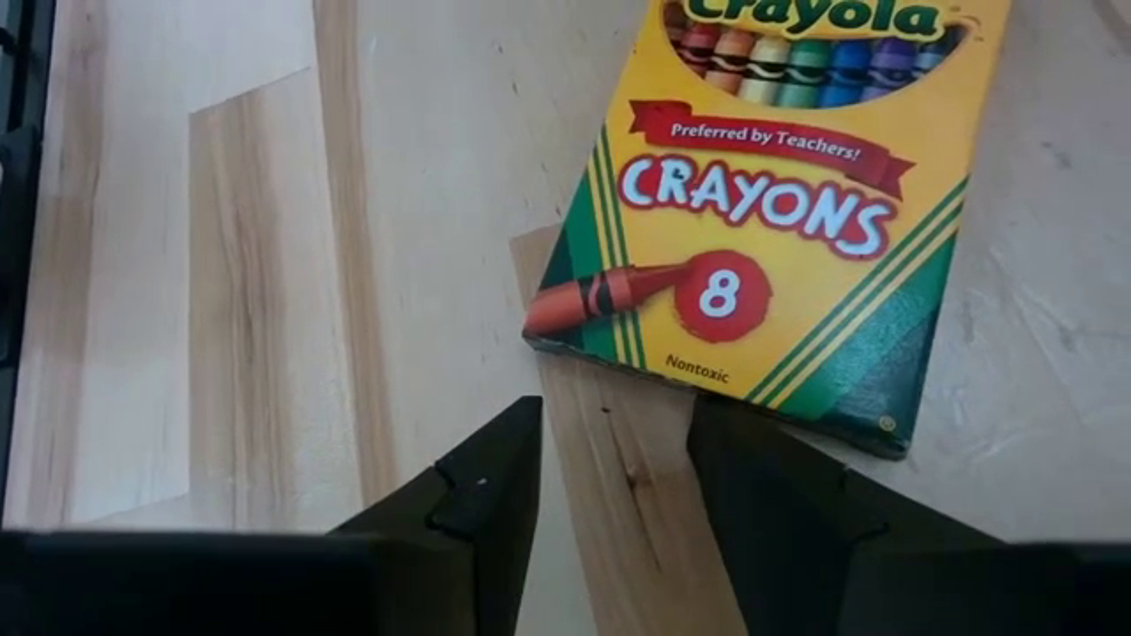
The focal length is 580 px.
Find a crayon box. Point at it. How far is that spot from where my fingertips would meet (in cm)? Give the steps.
Where the fingertips would meet: at (622, 417), depth ≈ 10.9 cm
Crayon box: at (744, 281), depth ≈ 9.2 cm
Ahead = object depth − fingertip depth = 9.2 − 10.9 = -1.7 cm
Right of the fingertips ≈ 1.8 cm
Down from the fingertips ≈ -2.5 cm
Distance = √(ahead² + right² + down²) = √((-1.7)² + 1.8² + (-2.5)²) = 3.5 cm
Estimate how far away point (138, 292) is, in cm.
12.9
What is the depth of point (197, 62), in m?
0.144
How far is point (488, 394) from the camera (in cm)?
10.7
